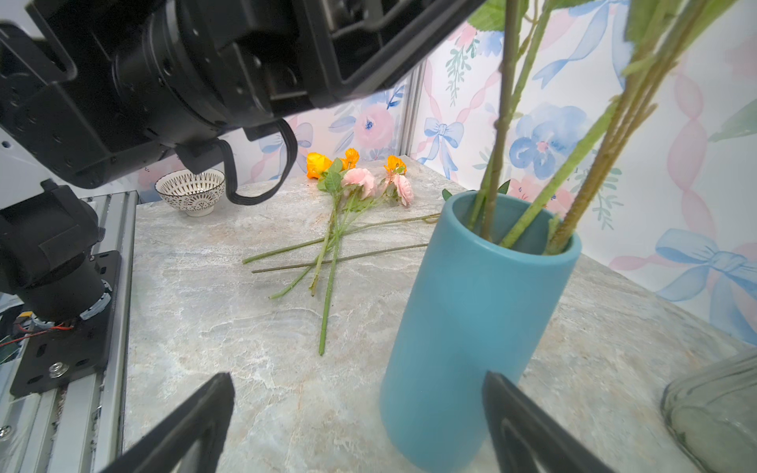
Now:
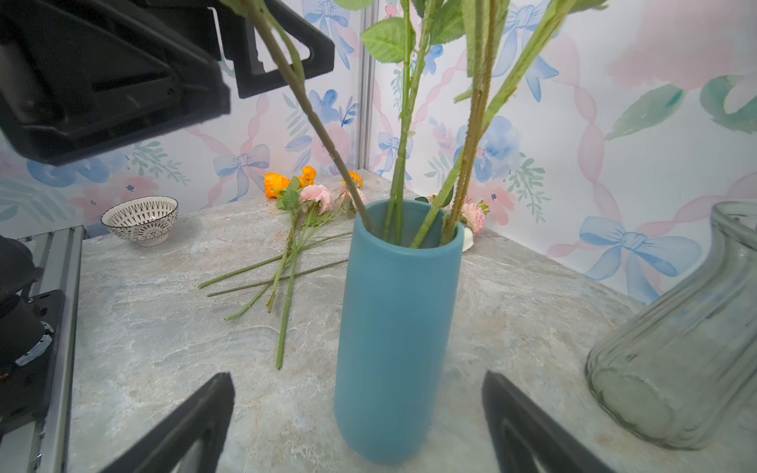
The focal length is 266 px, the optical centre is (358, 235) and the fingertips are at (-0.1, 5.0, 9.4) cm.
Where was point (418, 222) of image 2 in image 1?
[512, 221]
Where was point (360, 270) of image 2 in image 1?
[443, 266]
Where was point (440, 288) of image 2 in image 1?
[544, 302]
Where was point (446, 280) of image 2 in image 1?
[552, 294]
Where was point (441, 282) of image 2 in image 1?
[547, 296]
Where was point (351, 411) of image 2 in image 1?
[398, 411]
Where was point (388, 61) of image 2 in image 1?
[486, 29]
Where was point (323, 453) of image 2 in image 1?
[366, 449]
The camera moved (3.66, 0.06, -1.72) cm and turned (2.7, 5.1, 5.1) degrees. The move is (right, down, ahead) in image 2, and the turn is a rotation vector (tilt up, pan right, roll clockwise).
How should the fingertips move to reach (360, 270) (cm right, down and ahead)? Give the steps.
In image 1: (443, 266)
Lens distortion: small
With the camera's turn undone = (443, 266) rotated by (-2.7, -5.1, -5.1) degrees = (421, 271)
Disparity in x = 421 - 360 = 61 px
Pixels from centre = 421 - 358 = 63 px
Depth = (focal length * move right - pixels from centre * move ahead) / disparity = (266 * 3.66 - 63 * (-1.72)) / 61 = (973.56 - (-108.36)) / 61 = 1081.92 / 61 = 17.7 cm
Right of the camera ~ 0.2 cm
Down from the camera ~ 2.1 cm
From the fingertips = (right, down, depth) - fingertips = (0.2, 2.1, 17.7) - (-0.1, 5.0, 9.4) = (0.3, -2.9, 8.3) cm
If I closed now, would that point be between the fingertips? no
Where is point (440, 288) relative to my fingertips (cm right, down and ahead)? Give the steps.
In image 1: (544, 302)
Lens distortion: small
With the camera's turn undone = (544, 302) rotated by (-2.7, -5.1, -5.1) degrees = (518, 296)
Disparity in x = 518 - 440 = 78 px
Pixels from centre = 518 - 358 = 160 px
Depth = (focal length * move right - pixels from centre * move ahead) / disparity = (266 * 3.66 - 160 * (-1.72)) / 78 = (973.56 - (-275.2)) / 78 = 1248.76 / 78 = 16.0 cm
Right of the camera ~ 5.0 cm
Down from the camera ~ 3.0 cm
From the fingertips = (right, down, depth) - fingertips = (5.0, 3.0, 16.0) - (-0.1, 5.0, 9.4) = (5.1, -2.0, 6.6) cm
If I closed now, would that point be between the fingertips? no
